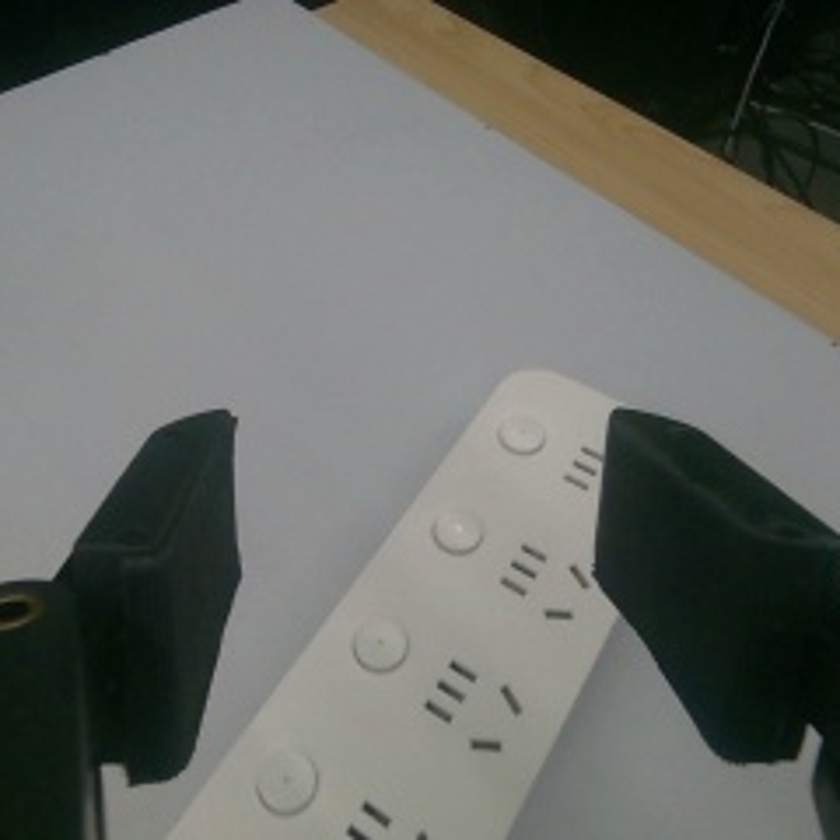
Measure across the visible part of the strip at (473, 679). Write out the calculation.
Actual size: about 6.6 cm
Endpoints: (352, 590), (555, 739)
Size in pixels = sqrt((555 - 352)^2 + (739 - 590)^2) = 252 px
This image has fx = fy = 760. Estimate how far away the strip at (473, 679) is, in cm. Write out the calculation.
Distance from the camera = focal length * actual size / size in pixels = 760 * 6.6 / 252 = 19.9 cm
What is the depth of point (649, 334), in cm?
31.8
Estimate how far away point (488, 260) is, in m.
0.347
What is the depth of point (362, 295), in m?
0.335
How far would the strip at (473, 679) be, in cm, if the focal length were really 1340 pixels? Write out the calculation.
Distance from the camera = focal length * actual size / size in pixels = 1340 * 6.6 / 252 = 35.1 cm
